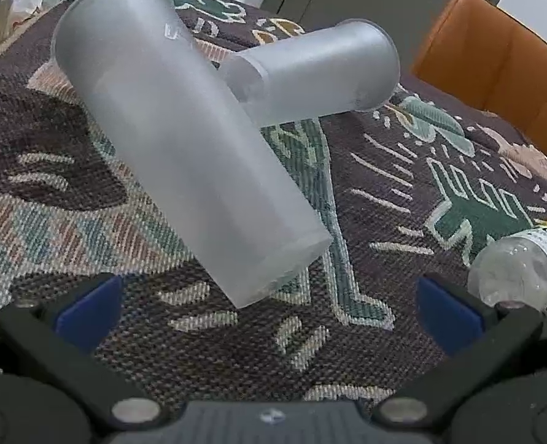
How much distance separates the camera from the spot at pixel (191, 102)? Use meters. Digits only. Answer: 0.206
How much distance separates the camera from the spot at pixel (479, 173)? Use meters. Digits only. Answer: 0.471
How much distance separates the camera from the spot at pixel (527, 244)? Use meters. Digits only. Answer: 0.276
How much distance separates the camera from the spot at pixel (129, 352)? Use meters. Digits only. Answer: 0.178
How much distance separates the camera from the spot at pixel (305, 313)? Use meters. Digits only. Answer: 0.238
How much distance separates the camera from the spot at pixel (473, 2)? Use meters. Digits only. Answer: 0.780
